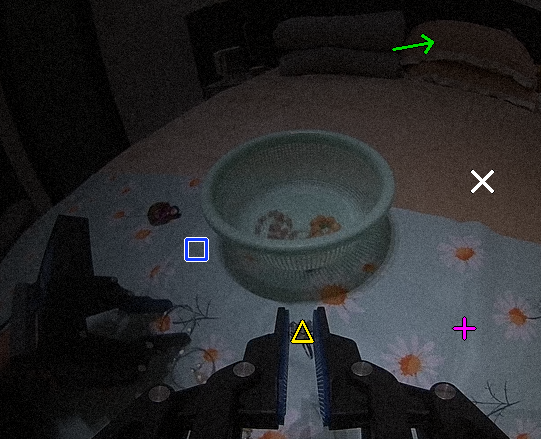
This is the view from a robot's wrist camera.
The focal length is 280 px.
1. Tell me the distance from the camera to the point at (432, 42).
34.3 inches
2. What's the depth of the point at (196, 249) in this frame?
13.1 inches
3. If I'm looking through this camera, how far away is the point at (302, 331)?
9.1 inches
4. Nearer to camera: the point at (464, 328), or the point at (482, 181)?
The point at (464, 328)
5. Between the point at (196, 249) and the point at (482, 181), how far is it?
17.8 inches
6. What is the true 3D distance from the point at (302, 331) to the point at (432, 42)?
50.9 inches
